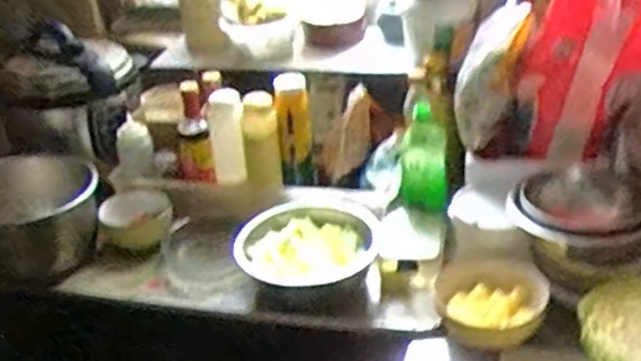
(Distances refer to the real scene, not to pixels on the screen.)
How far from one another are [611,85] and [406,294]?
452 millimetres

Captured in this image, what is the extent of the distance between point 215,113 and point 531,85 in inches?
21.94

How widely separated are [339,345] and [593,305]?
1.421ft

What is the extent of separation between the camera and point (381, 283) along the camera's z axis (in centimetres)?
114.3

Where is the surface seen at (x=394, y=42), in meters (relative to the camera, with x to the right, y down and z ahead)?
(0.163, -0.305, 1.593)

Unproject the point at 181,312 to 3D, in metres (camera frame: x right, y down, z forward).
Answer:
(-0.235, 0.222, 1.203)

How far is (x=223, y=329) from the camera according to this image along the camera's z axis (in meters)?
1.210

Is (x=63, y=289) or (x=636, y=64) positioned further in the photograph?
(x=63, y=289)

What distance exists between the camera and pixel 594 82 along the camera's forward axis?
1106mm

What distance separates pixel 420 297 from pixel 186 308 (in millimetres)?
389

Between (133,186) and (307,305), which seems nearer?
(307,305)

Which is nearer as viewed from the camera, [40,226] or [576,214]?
[576,214]

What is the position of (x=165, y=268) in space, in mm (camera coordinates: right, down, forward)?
(-266, 152, 1226)

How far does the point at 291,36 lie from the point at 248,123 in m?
0.273

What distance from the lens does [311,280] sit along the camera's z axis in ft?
3.582

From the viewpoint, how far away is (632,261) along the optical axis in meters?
1.037

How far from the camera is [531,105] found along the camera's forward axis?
1.156 meters

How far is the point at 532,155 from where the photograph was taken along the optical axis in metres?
1.194

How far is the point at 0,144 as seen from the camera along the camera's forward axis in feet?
5.057

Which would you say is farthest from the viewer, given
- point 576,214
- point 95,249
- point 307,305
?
point 95,249

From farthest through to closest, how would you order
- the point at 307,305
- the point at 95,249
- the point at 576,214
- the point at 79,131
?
the point at 79,131 > the point at 95,249 > the point at 307,305 > the point at 576,214

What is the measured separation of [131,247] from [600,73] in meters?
0.859

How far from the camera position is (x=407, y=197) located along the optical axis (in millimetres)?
1272
